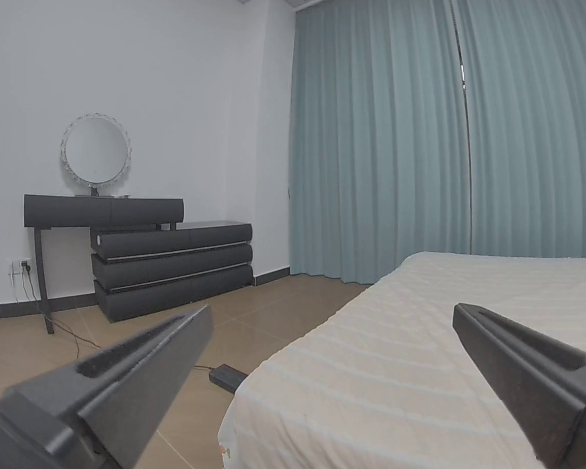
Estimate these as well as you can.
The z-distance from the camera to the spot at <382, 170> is 1961 millimeters.
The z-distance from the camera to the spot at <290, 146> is 2522 millimeters.
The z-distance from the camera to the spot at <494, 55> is 1272 millimeters.
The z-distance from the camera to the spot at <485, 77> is 1352 millimeters.
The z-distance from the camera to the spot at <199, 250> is 1992 millimeters.
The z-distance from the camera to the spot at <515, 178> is 1357 millimeters.
